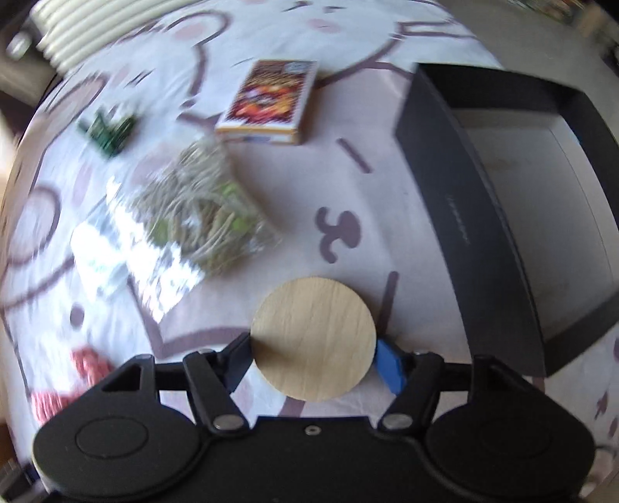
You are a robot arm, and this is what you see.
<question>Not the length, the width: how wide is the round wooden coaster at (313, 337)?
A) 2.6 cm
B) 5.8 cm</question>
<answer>B</answer>
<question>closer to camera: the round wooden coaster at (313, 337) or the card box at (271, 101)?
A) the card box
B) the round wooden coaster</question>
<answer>B</answer>
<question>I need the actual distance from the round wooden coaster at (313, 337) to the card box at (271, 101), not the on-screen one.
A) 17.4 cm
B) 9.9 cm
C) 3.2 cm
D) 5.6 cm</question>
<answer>A</answer>
